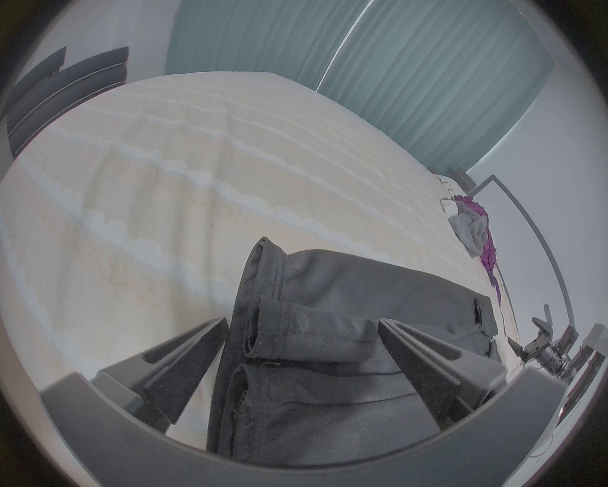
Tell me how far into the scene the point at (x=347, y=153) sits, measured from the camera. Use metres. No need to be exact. That's 0.30 m.
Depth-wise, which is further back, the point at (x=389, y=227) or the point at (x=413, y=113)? The farther one is the point at (x=413, y=113).
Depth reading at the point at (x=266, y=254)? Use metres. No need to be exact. 0.10 m from the camera.
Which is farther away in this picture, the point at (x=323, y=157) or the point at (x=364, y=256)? The point at (x=323, y=157) is farther.
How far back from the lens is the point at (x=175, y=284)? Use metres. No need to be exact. Depth: 0.08 m.
